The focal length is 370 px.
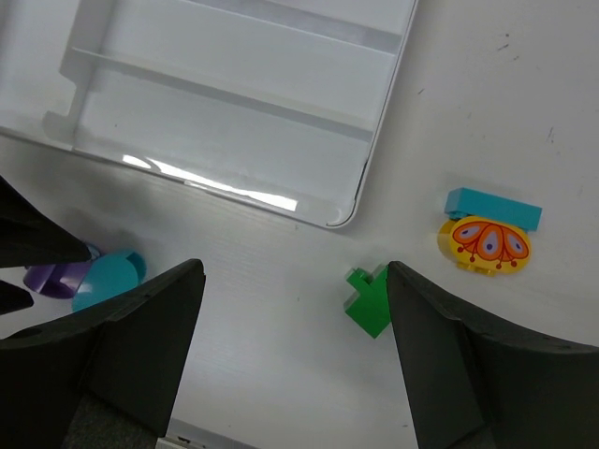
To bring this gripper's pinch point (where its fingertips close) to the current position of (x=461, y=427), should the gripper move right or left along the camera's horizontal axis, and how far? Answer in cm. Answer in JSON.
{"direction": "right", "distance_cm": 3.8}

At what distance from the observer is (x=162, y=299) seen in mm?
110

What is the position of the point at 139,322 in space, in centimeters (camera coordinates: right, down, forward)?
(-4.4, 2.6, 9.6)

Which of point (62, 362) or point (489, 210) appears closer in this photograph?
point (62, 362)

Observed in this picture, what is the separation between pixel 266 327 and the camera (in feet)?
1.06

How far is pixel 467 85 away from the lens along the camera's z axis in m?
0.32

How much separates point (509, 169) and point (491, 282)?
99 mm

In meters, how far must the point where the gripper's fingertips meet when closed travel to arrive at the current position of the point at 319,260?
0.17

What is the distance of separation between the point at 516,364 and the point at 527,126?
12.59 inches

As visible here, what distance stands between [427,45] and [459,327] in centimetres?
30.7

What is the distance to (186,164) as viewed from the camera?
326mm

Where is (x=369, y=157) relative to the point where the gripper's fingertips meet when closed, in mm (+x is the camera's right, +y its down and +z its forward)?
(55, -70, 145)

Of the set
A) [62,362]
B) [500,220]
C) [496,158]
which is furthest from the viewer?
[496,158]

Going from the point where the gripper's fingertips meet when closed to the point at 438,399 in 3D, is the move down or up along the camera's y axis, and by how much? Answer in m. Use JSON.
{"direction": "down", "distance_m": 0.025}

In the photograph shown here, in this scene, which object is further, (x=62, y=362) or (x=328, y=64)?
(x=328, y=64)

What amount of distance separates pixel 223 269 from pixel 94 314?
23.8cm

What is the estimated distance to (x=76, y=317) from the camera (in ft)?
0.29

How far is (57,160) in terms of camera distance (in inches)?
13.19

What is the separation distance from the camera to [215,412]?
0.32 metres

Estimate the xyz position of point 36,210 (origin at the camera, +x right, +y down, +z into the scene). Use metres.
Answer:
(-0.184, -0.007, 0.246)

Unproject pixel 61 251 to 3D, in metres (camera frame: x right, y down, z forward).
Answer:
(-0.166, 0.020, 0.244)

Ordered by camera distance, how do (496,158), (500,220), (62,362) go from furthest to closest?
(496,158) → (500,220) → (62,362)

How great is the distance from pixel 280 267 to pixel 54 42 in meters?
0.29

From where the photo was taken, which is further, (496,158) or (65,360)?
(496,158)

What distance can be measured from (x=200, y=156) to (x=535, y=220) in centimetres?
28.1

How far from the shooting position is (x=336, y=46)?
32.1 centimetres

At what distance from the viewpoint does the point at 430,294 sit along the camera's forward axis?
0.342ft
